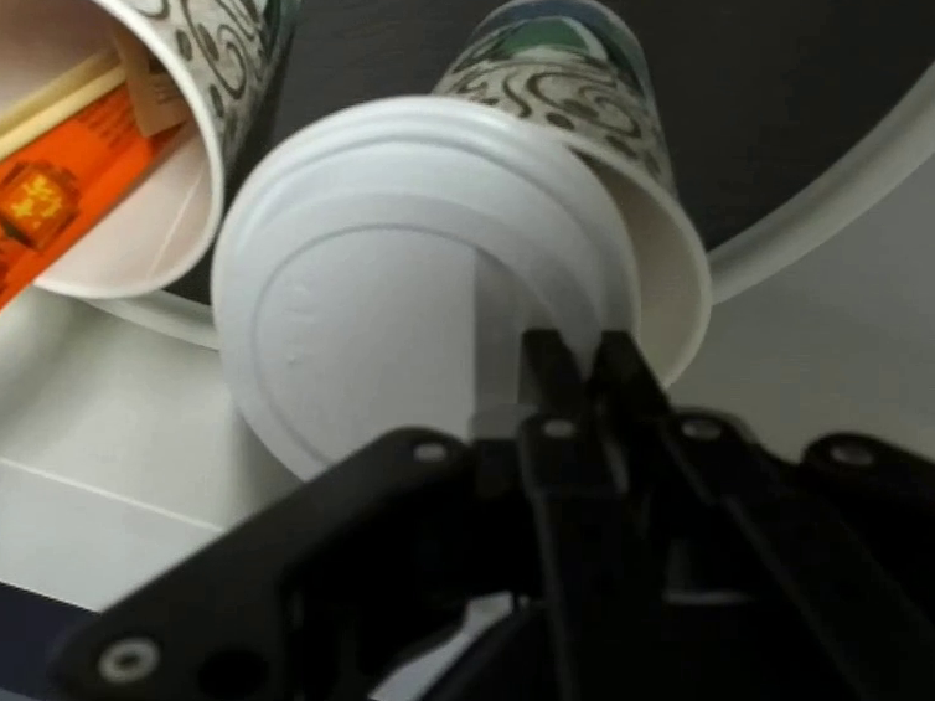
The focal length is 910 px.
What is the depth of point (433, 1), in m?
0.286
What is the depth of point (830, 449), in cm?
12.2
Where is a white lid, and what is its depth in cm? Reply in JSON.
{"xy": [428, 236], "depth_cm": 16.6}
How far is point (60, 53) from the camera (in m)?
0.245
